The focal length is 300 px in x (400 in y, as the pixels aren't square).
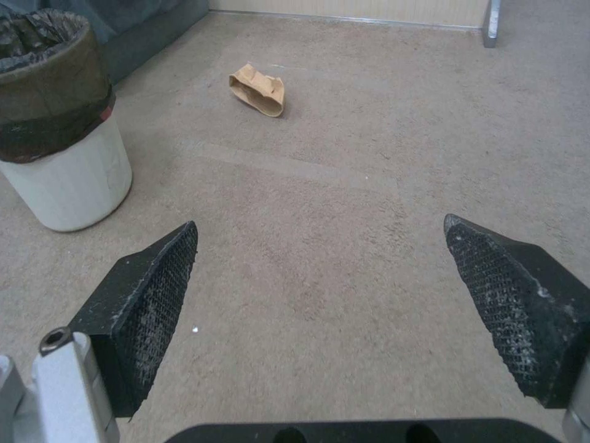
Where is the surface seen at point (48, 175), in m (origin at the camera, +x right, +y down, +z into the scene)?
(-0.442, -0.067, 0.528)

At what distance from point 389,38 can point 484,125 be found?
0.505 m

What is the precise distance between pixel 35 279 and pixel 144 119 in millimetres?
455

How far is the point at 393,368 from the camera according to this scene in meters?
0.425

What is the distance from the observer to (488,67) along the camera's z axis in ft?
3.138

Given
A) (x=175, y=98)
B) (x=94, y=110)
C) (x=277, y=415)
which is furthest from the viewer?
(x=175, y=98)

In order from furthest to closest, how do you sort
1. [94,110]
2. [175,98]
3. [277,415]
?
[175,98]
[94,110]
[277,415]

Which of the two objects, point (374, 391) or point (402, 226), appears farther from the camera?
point (402, 226)

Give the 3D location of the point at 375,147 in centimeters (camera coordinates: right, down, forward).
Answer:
(20.1, -14.6, 74.4)

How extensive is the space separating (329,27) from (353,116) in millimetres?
554

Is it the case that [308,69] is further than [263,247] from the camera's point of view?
Yes

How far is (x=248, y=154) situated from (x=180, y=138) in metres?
0.207

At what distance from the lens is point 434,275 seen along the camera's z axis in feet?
1.675

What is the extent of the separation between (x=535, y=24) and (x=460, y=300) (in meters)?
1.175

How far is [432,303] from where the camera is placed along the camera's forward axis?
18.92 inches

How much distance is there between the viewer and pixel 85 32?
0.517 metres

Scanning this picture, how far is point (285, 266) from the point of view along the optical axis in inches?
21.19

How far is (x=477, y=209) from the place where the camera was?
59.5cm

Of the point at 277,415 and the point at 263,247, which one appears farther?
the point at 263,247

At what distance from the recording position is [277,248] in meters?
0.564

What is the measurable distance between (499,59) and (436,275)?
0.813 metres

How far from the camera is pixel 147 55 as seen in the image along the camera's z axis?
112.8 centimetres

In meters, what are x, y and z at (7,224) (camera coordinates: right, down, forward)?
(-0.618, -0.001, 0.632)
